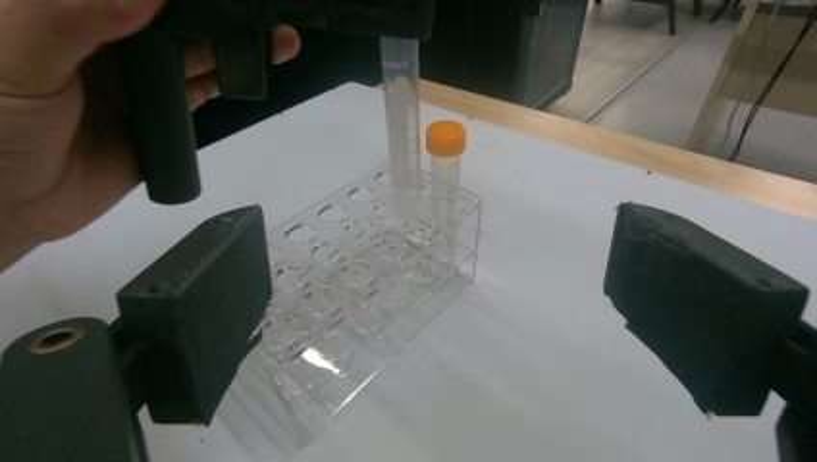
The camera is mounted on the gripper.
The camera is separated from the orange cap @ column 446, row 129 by 21.7 cm.
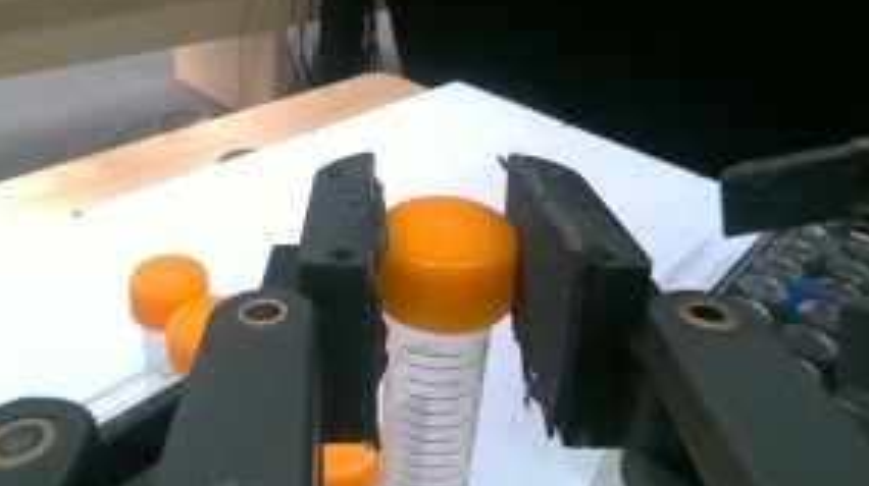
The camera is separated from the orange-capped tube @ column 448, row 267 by 9.4 cm.
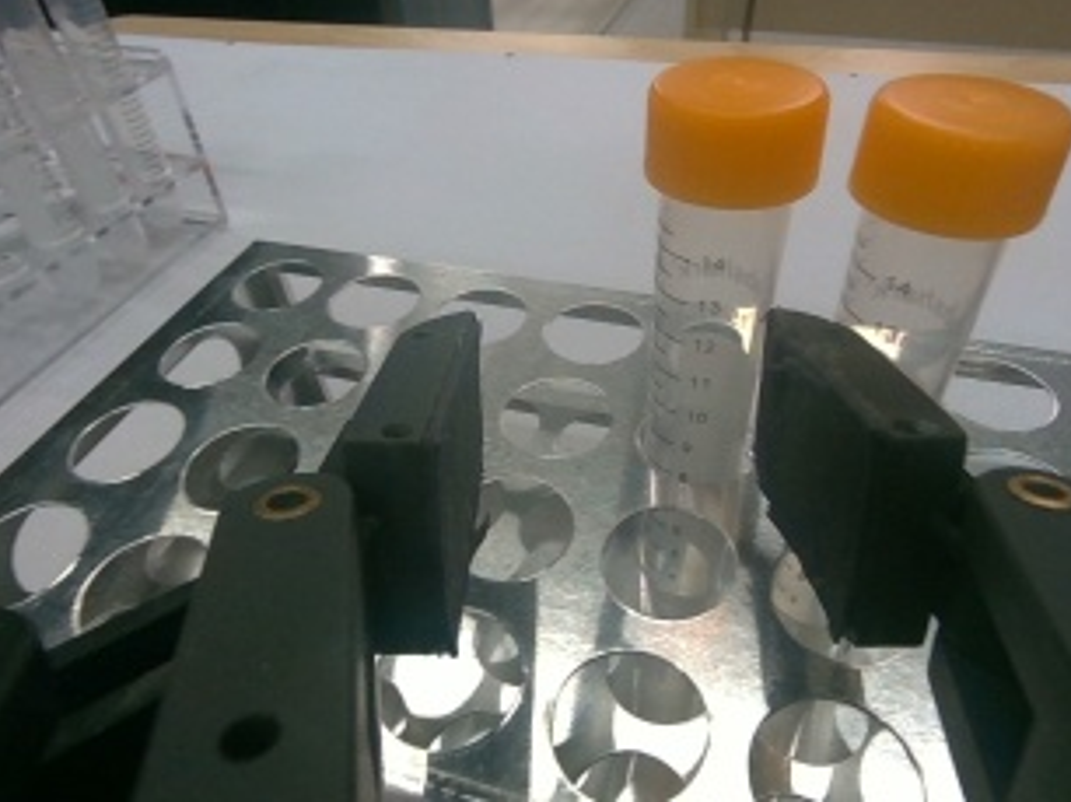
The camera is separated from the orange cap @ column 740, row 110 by 8.1 cm.
